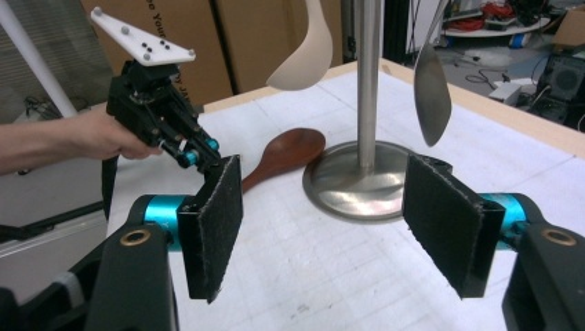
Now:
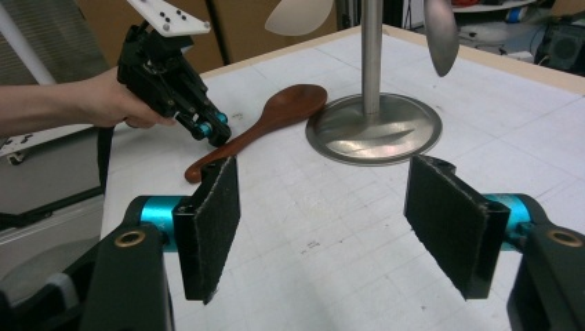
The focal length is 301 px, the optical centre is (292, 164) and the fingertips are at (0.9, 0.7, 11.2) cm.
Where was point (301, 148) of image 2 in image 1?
[297, 198]
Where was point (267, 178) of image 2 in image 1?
[262, 231]
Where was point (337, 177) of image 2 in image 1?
[330, 234]
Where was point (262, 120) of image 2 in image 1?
[262, 166]
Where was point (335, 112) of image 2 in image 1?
[333, 158]
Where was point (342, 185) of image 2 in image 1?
[335, 243]
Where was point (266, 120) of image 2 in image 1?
[265, 167]
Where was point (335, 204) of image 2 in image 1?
[327, 264]
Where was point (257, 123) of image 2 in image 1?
[256, 169]
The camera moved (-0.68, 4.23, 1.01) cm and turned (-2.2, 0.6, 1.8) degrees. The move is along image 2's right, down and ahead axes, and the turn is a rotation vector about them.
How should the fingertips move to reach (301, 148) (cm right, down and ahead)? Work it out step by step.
Same point in image 1: (297, 198)
Lens distortion: small
With the camera's turn undone = (297, 198) rotated by (2.2, -0.6, -1.8) degrees = (295, 186)
Disparity in y = 186 - 148 = 38 px
Pixels from centre = 186 - 164 = 22 px
Depth = (focal length × move down - pixels from centre × move ahead) / disparity = (301 × 4.23 - 22 × 1.01) / 38 = (1273.23 - 22.22) / 38 = 1251.01 / 38 = 32.9 cm
Right of the camera = (x - centre x) × depth / focal length = (301 - 292) × 32.9 / 301 = 1.0 cm
Down from the camera = (y - centre y) × depth / focal length = (148 - 164) × 32.9 / 301 = -1.7 cm
From the fingertips = (right, down, depth) - fingertips = (1.0, -1.7, 32.9) - (0.9, 0.7, 11.2) = (0.1, -2.4, 21.7) cm
If I closed now, would that point be between the fingertips? no
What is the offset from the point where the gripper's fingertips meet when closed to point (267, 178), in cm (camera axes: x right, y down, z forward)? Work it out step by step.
Same point in image 1: (262, 231)
Lens distortion: small
With the camera's turn undone = (262, 231) rotated by (2.2, -0.6, -1.8) degrees = (261, 220)
Disparity in y = 220 - 178 = 42 px
Pixels from centre = 220 - 164 = 56 px
Depth = (focal length × move down - pixels from centre × move ahead) / disparity = (301 × 4.23 - 56 × 1.01) / 42 = (1273.23 - 56.56) / 42 = 1216.67 / 42 = 29.0 cm
Right of the camera = (x - centre x) × depth / focal length = (267 - 292) × 29.0 / 301 = -2.4 cm
Down from the camera = (y - centre y) × depth / focal length = (178 - 164) × 29.0 / 301 = 1.3 cm
From the fingertips = (right, down, depth) - fingertips = (-2.4, 1.3, 29.0) - (0.9, 0.7, 11.2) = (-3.3, 0.6, 17.8) cm
If I closed now, would that point be between the fingertips? no
